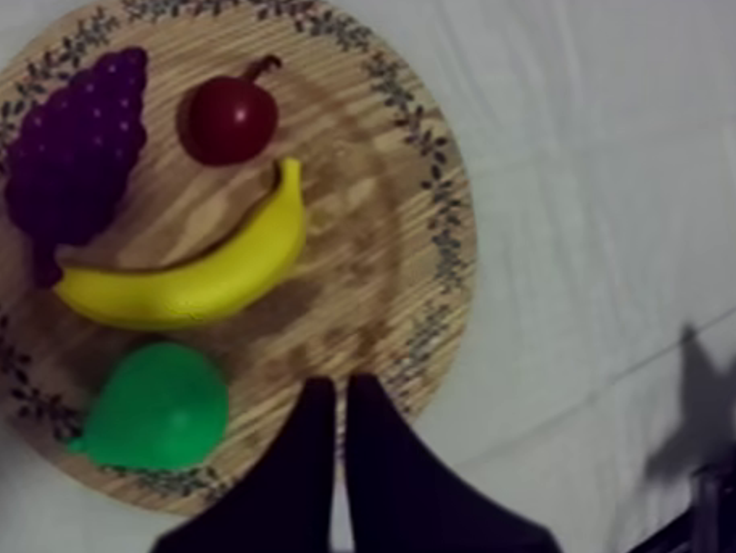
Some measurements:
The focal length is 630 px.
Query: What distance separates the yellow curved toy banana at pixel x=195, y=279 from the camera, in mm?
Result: Somewhere near 321 mm.
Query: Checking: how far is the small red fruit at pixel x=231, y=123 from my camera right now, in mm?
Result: Roughly 318 mm.
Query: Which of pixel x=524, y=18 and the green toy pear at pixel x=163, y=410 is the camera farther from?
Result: Probably pixel x=524, y=18.
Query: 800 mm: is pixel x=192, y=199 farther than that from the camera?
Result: no
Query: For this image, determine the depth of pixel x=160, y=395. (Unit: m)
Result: The camera is 0.292 m from pixel x=160, y=395.
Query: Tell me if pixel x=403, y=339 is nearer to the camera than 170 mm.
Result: no
